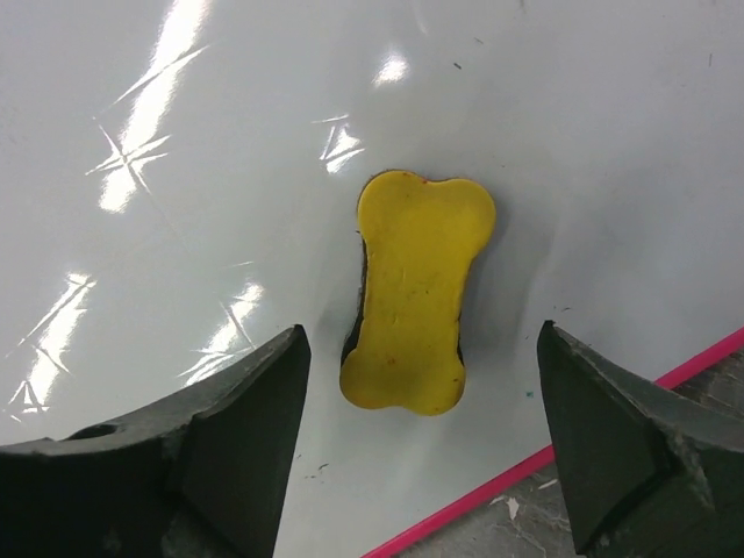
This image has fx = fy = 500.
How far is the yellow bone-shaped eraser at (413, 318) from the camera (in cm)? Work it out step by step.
True span ≈ 6.9 cm
Endpoints: (403, 407), (431, 180)
Span in the image = √((431 - 403)² + (407 - 180)²) = 229 px
Depth = focal length · true span / span in the image = 500 · 6.9 / 229 = 15.1 cm
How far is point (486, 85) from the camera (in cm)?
14.4
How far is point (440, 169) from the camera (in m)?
0.151
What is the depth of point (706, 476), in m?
0.062
